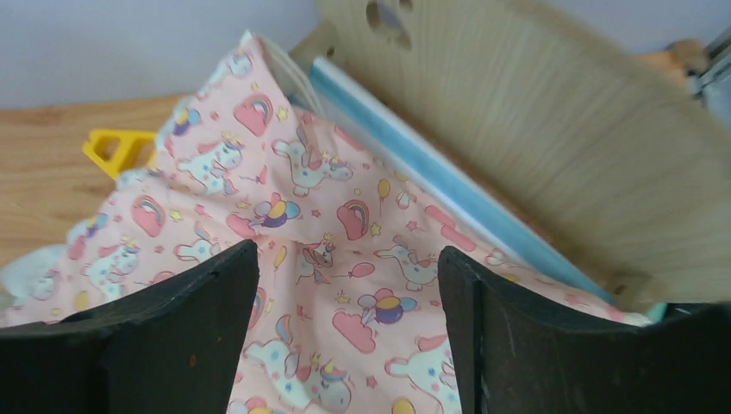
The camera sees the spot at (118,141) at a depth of 49 cm.
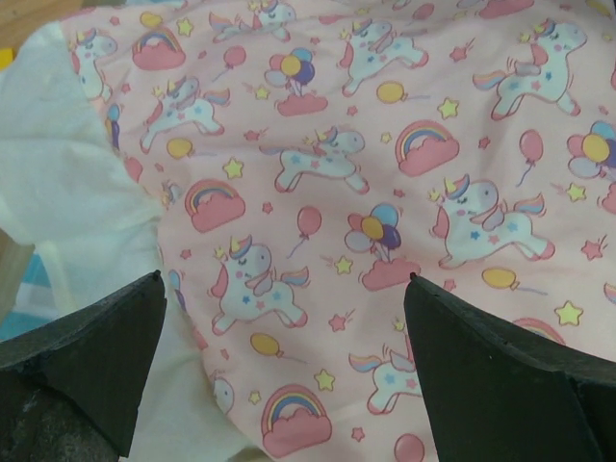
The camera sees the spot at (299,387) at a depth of 20 cm.
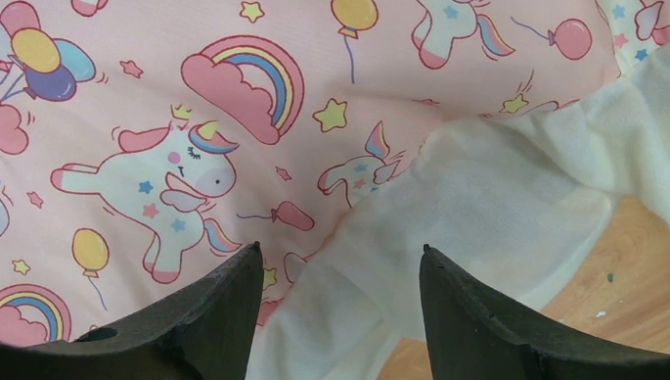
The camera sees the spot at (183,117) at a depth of 14 cm.
